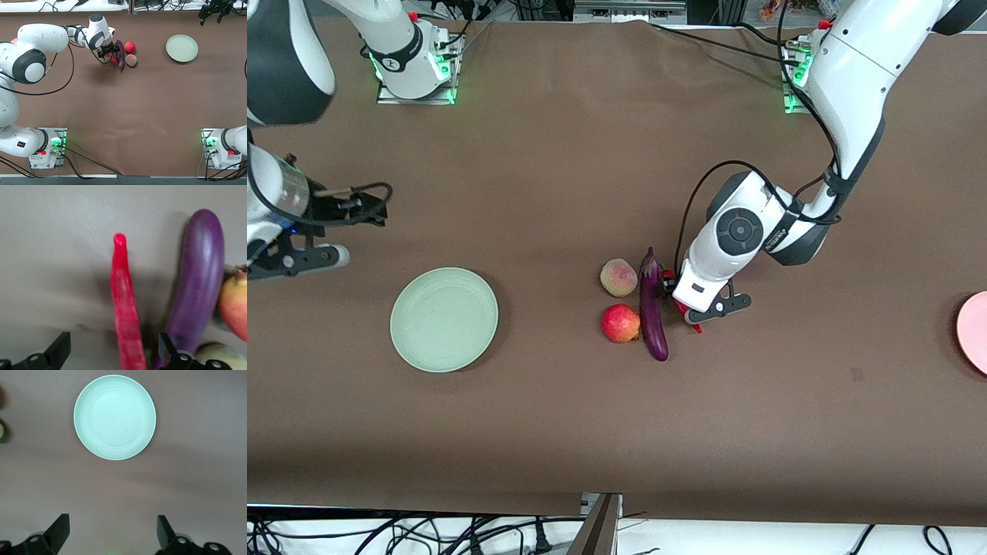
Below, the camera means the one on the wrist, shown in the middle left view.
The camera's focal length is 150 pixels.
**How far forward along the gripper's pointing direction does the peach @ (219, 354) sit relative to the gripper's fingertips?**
Approximately 0.009 m.

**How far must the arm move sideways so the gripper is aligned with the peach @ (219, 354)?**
Right 0.123 m.

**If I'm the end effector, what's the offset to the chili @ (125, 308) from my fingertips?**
Right 0.011 m; up 0.030 m; forward 0.001 m.

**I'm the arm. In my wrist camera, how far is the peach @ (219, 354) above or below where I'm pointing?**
Down 0.028 m.

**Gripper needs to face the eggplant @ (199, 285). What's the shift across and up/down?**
Right 0.075 m; up 0.060 m.

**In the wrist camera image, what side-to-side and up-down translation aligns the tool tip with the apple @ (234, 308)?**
Right 0.104 m; up 0.040 m.

